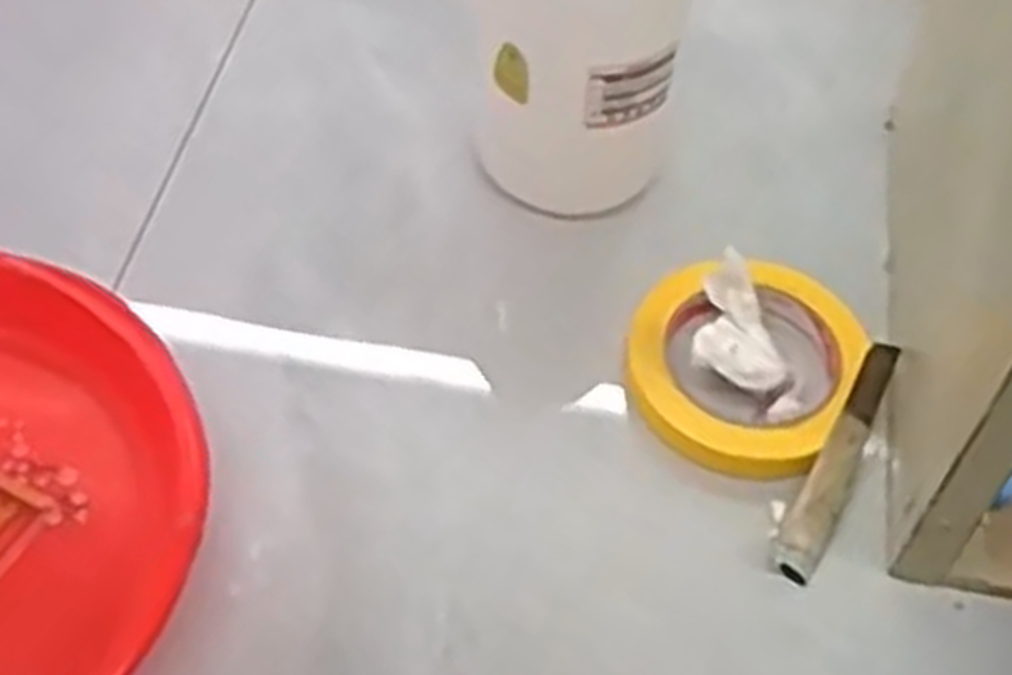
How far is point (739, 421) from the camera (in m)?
0.595
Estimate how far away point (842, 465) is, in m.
0.570
